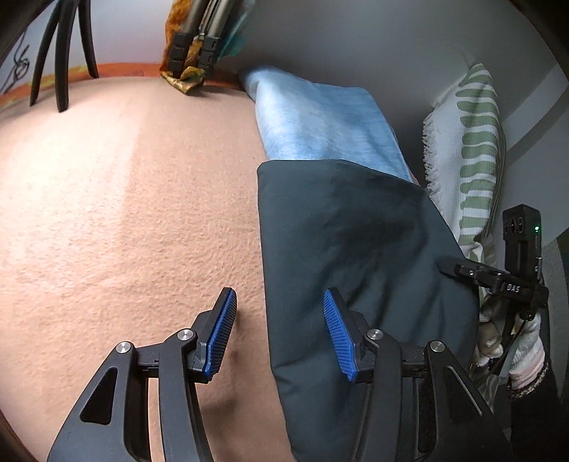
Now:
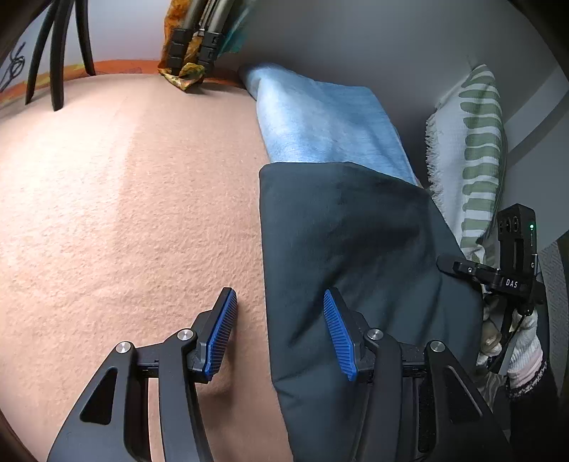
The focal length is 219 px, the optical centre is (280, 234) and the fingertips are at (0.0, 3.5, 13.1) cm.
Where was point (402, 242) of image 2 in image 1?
[397, 236]
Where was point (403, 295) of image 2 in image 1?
[402, 293]
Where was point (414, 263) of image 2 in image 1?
[411, 259]
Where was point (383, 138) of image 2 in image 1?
[379, 137]
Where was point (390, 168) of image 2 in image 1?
[385, 166]
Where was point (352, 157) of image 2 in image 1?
[348, 156]
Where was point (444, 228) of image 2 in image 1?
[442, 226]
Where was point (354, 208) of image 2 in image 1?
[347, 201]
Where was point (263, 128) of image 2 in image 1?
[261, 128]
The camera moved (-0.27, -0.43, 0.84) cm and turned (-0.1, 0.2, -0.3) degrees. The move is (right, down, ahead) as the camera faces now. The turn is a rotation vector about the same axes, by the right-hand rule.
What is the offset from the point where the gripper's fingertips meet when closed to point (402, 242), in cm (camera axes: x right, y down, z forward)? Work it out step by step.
In image 1: (397, 236)
Lens distortion: too large to triangulate
Depth by eye ~ 15.9 cm
Right of the camera ~ 10.0 cm
Down from the camera ~ 0.6 cm
Offset = (right, down, depth) - fingertips = (10.0, 0.6, 15.9) - (0.0, 3.5, 13.1) = (10.0, -2.9, 2.8) cm
Between the fingers? no
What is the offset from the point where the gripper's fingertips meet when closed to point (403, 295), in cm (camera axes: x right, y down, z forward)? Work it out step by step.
In image 1: (402, 293)
Lens distortion: too large to triangulate
Depth by eye ~ 14.3 cm
Right of the camera ~ 9.4 cm
Down from the camera ~ 4.7 cm
Offset = (right, down, depth) - fingertips = (9.4, 4.7, 14.3) - (0.0, 3.5, 13.1) = (9.4, 1.2, 1.2) cm
Between the fingers? no
